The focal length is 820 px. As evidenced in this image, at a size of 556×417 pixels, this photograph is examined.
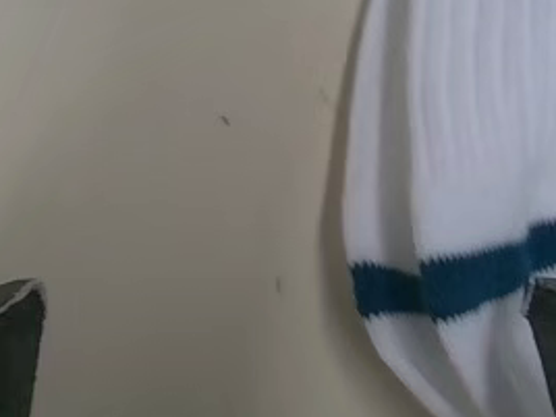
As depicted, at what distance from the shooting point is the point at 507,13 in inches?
5.39

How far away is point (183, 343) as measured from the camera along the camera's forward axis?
119 mm

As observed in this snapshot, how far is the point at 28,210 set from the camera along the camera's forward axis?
12.5 cm

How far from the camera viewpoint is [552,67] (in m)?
0.133

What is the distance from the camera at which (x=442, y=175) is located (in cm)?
12.6

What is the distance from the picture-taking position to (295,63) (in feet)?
0.446

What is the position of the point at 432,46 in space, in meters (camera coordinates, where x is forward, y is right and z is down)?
(0.135, 0.024, -0.026)

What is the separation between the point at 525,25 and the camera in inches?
5.35

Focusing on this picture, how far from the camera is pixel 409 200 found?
12.5cm

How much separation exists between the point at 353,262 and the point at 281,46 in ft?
0.129

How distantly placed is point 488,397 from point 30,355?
6.1 cm

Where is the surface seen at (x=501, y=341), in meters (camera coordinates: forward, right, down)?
(0.114, 0.030, 0.018)

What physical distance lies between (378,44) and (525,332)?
0.051 m

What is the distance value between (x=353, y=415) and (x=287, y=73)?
55mm

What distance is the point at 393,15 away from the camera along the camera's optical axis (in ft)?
0.450

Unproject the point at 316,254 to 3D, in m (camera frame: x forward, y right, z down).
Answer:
(0.125, 0.005, 0.007)

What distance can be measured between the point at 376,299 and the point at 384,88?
0.116ft
